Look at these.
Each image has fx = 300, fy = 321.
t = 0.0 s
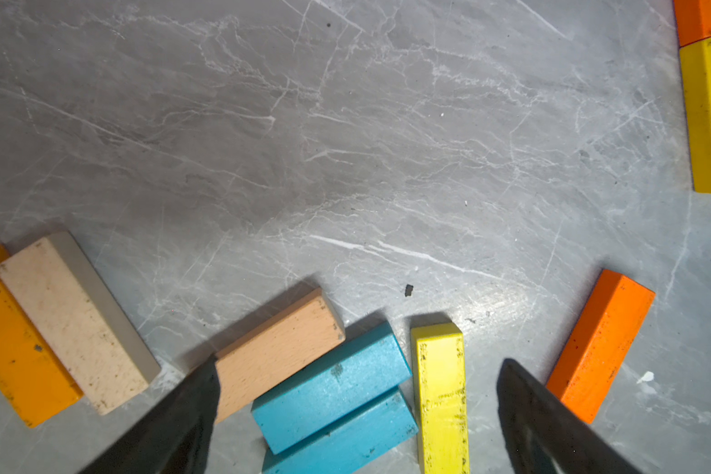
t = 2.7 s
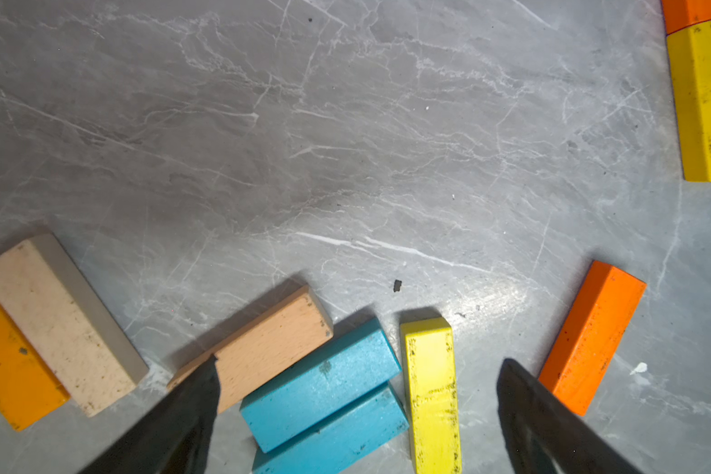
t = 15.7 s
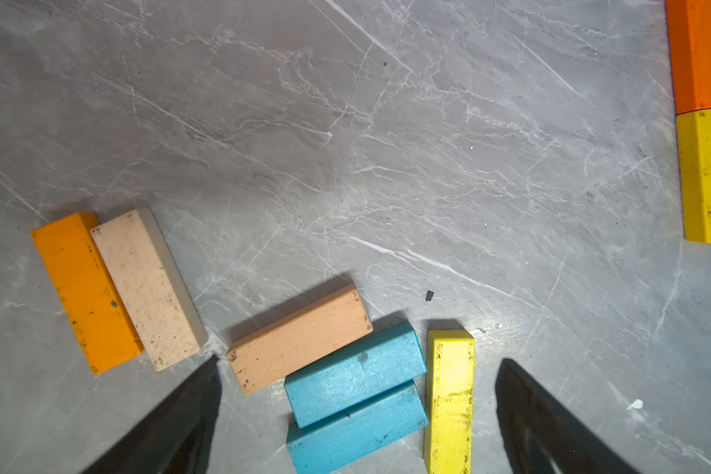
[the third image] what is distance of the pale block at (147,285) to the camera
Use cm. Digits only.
18.1
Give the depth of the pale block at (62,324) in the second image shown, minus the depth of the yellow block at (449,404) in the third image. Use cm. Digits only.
-5.0
